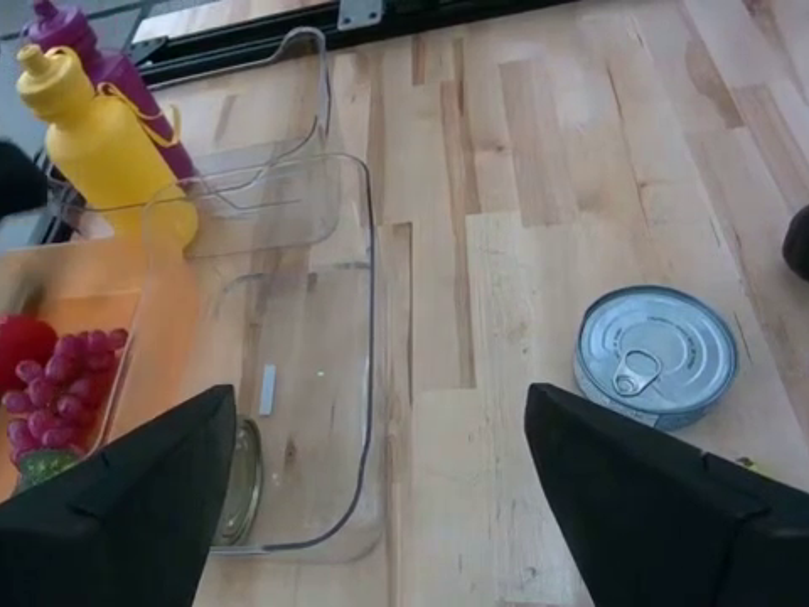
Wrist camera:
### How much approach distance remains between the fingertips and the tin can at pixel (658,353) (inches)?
7.7

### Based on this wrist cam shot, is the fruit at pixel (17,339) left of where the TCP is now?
Yes.

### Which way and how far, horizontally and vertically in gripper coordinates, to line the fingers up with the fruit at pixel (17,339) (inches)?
left: 10.3 / down: 4.5

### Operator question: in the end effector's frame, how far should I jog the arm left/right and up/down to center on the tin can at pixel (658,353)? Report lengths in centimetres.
right: 18.0 / down: 7.9

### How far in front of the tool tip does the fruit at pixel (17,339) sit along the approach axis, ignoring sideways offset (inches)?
11.7

